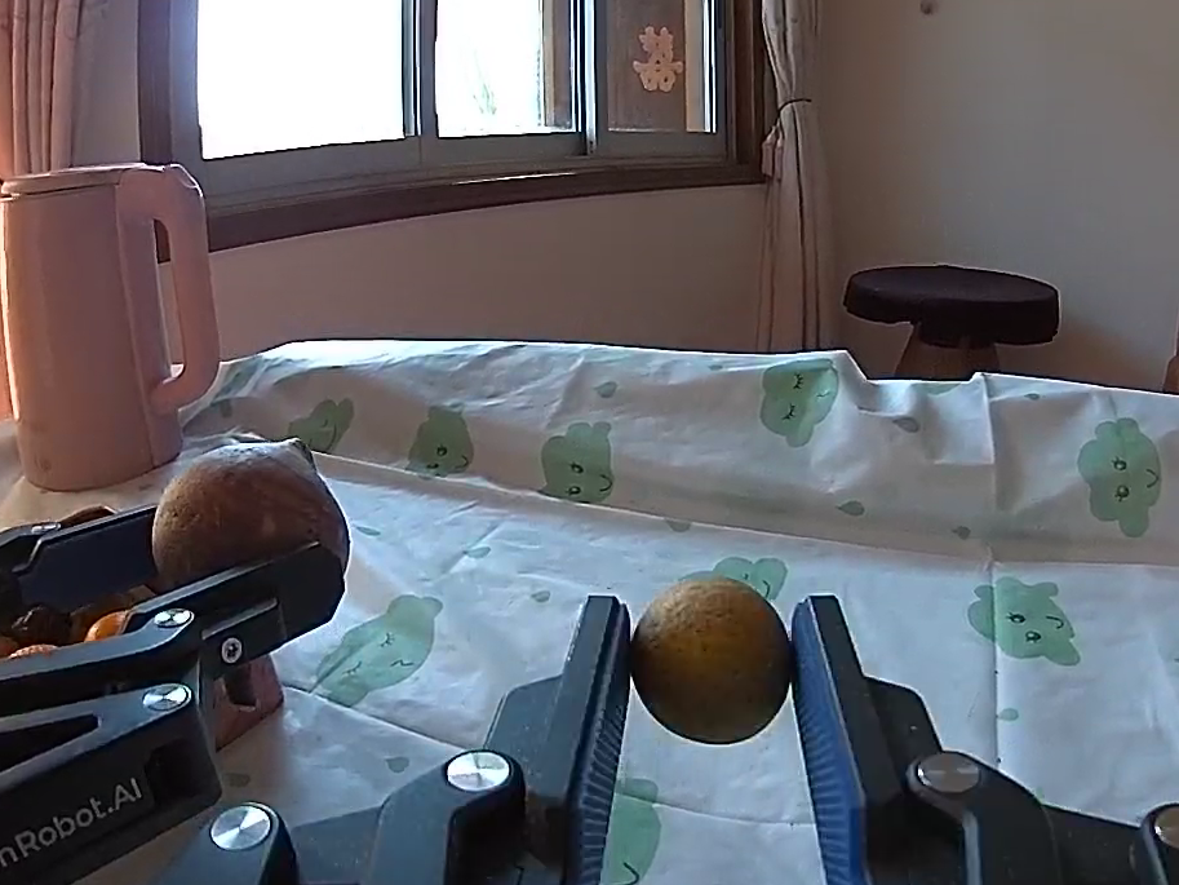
Q: Tell me how wide the small yellow-brown round fruit near [710, 660] is. Answer in millimetres. A rough figure will do. Just the number.
A: 24
